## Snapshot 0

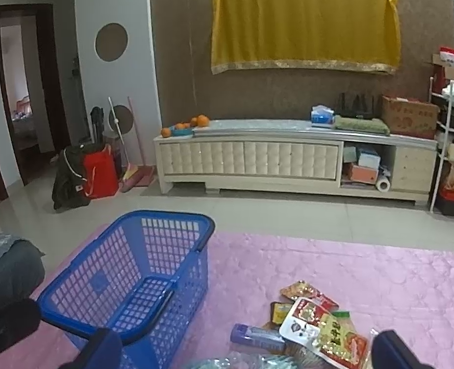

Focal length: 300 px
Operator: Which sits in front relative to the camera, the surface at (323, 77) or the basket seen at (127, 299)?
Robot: The basket seen at (127, 299).
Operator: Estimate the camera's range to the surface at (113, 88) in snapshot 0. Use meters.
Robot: 2.05 metres.
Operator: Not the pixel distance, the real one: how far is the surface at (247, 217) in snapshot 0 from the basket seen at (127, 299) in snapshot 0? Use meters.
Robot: 1.13 metres.
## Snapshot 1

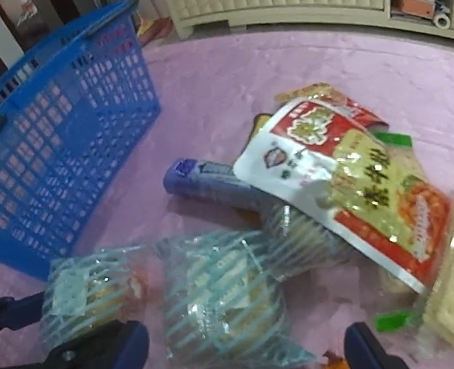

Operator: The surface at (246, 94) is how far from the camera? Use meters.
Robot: 0.30 metres.
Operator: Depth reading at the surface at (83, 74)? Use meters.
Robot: 0.19 metres.
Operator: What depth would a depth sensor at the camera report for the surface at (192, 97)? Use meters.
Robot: 0.33 metres.
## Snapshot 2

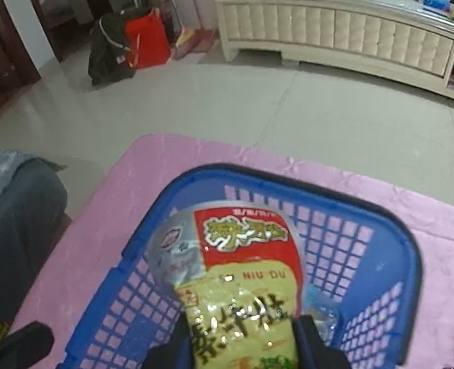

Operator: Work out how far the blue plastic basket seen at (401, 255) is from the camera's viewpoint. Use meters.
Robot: 0.15 metres.
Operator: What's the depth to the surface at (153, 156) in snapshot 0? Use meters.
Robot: 2.23 metres.
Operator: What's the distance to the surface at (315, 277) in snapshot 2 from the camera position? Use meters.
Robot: 0.23 metres.
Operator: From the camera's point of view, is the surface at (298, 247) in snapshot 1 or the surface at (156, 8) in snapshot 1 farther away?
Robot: The surface at (156, 8) in snapshot 1.
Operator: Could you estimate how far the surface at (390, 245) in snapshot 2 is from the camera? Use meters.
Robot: 0.16 metres.
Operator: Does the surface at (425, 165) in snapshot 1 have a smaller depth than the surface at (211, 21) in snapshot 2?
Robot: Yep.
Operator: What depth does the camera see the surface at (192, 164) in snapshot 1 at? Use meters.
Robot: 0.22 metres.
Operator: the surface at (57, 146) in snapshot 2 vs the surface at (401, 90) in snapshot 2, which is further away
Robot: The surface at (57, 146) in snapshot 2.
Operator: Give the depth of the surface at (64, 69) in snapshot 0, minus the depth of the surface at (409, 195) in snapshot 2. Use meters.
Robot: 2.61 metres.
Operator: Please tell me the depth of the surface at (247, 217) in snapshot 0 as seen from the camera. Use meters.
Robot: 1.56 metres.
